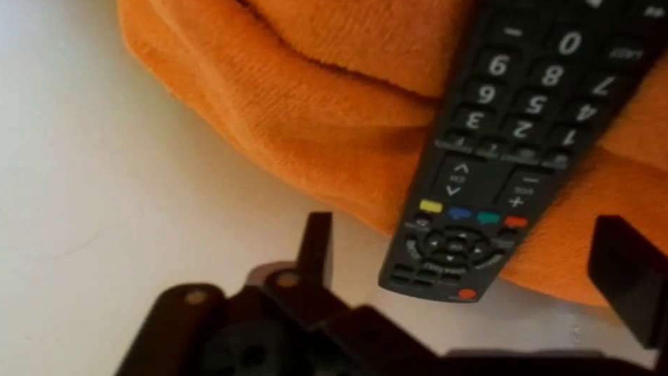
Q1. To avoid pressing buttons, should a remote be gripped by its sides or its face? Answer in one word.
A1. Sides

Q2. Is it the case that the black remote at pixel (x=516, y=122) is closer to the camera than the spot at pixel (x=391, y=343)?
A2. no

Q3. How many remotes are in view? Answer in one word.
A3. One

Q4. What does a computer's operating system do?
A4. It manages the computer's hardware and lets other programs run.

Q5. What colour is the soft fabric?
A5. Bright orange

